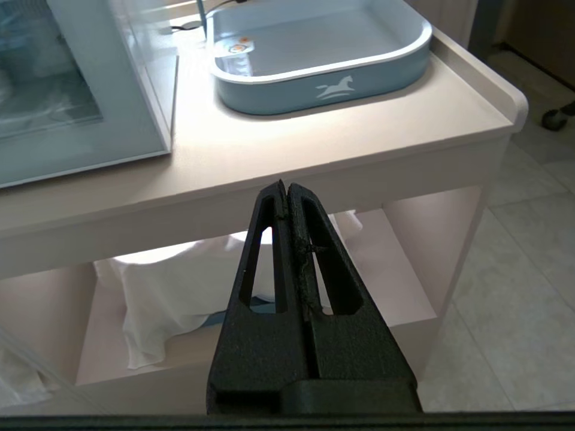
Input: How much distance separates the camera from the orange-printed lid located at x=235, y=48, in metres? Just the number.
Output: 0.598
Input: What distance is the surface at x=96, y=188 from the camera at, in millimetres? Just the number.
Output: 497
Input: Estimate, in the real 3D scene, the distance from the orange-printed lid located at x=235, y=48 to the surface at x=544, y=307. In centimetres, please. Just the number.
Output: 124.5
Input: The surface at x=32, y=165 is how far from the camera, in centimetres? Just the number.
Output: 49.0
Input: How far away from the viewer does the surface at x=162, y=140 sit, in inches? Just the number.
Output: 19.7
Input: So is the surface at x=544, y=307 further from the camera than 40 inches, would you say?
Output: yes
